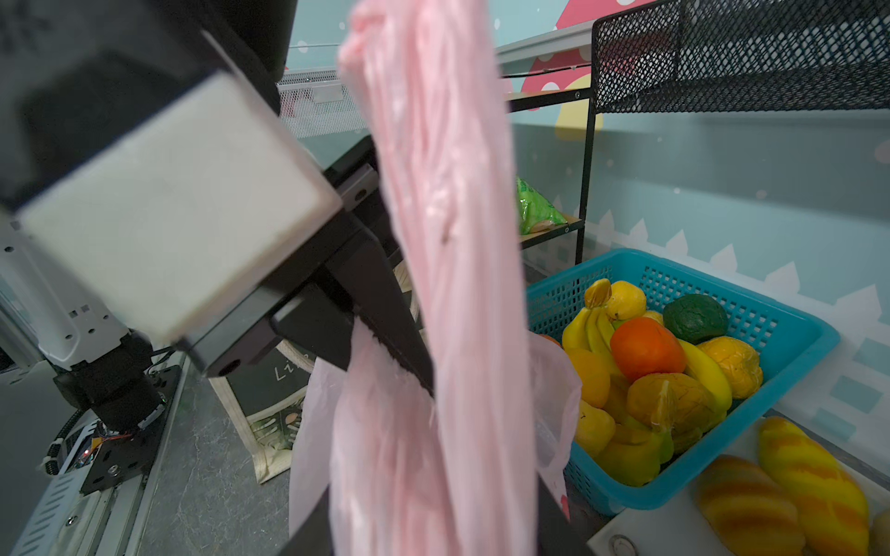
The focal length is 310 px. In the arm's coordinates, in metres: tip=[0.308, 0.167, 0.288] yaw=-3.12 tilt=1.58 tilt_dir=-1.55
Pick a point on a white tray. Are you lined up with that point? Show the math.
White tray: at (664, 520)
Where the gripper would land if lowered straight down: (433, 443)
Gap right in the image ~ 0.200 m
Gap up in the image ~ 0.101 m (measured parallel to the ground, though from here the point appears below the landing spot)
Image right, in the arm's axes = (cos(yaw), sin(yaw)) = (cos(-3.12), sin(-3.12)) = (-1.000, -0.022)
Image up, in the arm's axes = (-sin(yaw), cos(yaw)) = (0.022, -1.000)
Move = gap right * image right + gap up * image up = 0.200 * (-1.000, -0.022) + 0.101 * (0.022, -1.000) = (-0.198, -0.105) m
Target = tip + move = (0.308, 0.167) + (-0.198, -0.105) = (0.110, 0.062) m
Length of the move = sqrt((-0.198)**2 + (-0.105)**2) = 0.224 m
Lined up (within 0.02 m)? 0.224 >= 0.02, so no
